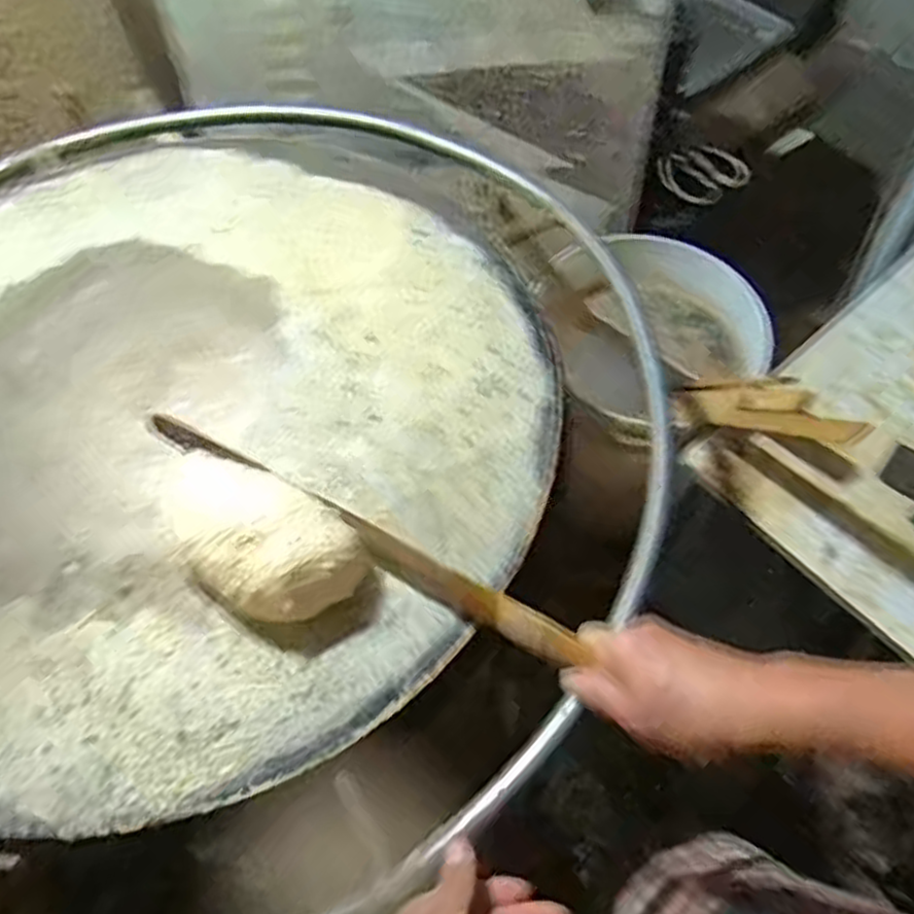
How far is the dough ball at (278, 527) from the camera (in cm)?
54.9
